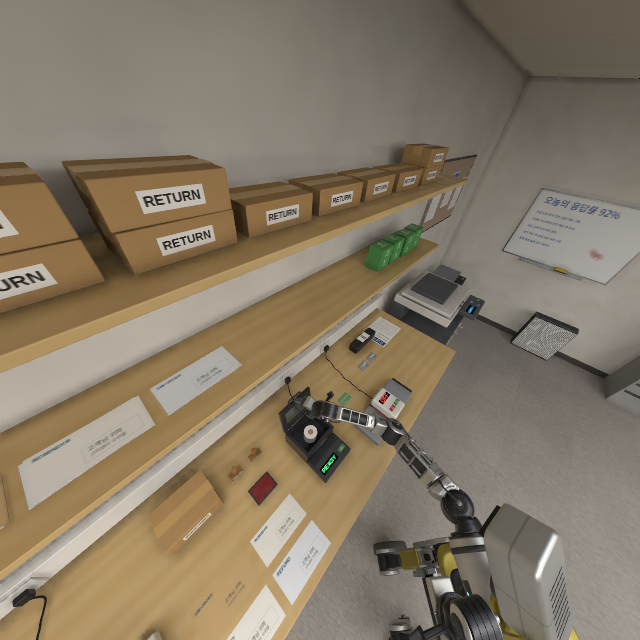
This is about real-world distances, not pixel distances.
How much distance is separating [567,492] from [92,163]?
10.661ft

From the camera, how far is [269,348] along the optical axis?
2.591 ft

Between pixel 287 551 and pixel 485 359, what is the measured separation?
116.27 inches

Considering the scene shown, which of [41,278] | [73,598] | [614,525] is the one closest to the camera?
[41,278]

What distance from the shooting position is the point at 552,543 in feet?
1.53

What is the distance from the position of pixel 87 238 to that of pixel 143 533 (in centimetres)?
116.1

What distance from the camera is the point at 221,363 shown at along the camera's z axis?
72.7 centimetres

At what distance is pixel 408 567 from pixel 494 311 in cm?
326.7

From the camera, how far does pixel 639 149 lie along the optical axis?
197.8cm

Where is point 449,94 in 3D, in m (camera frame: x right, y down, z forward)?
(0.709, -1.234, 1.288)

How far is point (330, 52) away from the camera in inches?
26.62

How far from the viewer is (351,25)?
2.240ft

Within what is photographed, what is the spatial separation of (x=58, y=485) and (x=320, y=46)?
4.013ft

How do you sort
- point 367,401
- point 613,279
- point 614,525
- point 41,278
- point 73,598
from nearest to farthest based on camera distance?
point 41,278 → point 73,598 → point 367,401 → point 614,525 → point 613,279

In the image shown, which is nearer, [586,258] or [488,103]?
[488,103]

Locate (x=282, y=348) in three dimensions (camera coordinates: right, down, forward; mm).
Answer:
(-127, 96, 794)

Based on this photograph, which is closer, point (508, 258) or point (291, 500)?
point (291, 500)

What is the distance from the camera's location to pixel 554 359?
300.1 centimetres

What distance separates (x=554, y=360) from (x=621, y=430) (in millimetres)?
870

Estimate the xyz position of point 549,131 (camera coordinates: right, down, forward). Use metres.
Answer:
(2.192, -1.800, 2.247)

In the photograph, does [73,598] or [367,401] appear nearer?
[73,598]

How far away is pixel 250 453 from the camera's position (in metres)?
1.20

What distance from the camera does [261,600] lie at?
0.85 m
